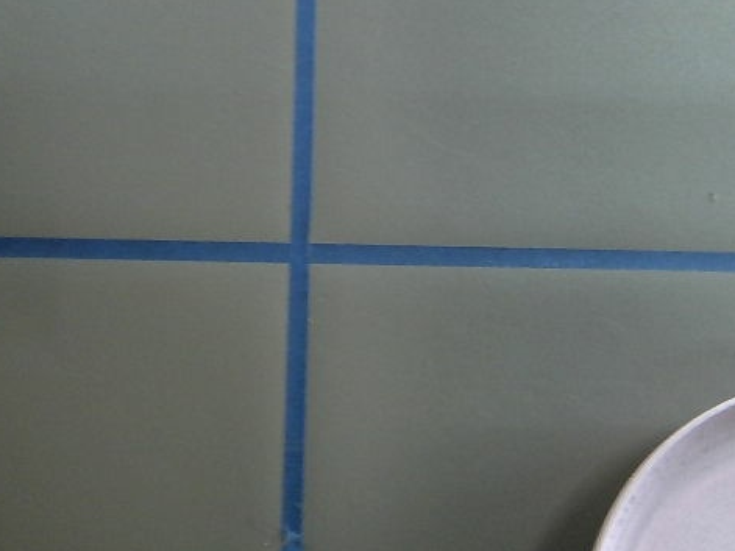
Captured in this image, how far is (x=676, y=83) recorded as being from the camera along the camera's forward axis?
0.38 m

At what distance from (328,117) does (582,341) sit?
0.546ft

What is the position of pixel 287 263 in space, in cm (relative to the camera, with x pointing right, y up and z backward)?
(-3.9, 0.6, -35.0)

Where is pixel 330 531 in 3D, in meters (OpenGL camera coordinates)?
(-0.018, -0.120, -0.337)

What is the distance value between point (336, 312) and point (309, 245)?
0.115 ft

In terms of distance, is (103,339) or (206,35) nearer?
(103,339)

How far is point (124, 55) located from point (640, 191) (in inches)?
10.41

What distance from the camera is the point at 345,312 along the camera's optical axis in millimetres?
350

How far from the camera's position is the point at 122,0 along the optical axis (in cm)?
35.5

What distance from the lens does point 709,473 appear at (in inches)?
14.04

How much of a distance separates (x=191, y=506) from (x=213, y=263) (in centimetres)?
11.5

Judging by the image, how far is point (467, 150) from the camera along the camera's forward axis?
36.6 cm

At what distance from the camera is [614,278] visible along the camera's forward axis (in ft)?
1.20

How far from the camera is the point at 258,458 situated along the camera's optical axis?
337mm

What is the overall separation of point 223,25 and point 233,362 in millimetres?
166

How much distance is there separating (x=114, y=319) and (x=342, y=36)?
7.01 inches

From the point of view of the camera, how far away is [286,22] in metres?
0.36

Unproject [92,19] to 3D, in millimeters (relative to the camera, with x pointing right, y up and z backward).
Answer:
(-134, 125, -353)

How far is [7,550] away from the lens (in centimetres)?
32.0

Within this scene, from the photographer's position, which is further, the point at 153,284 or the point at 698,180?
the point at 698,180

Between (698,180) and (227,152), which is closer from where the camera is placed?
(227,152)
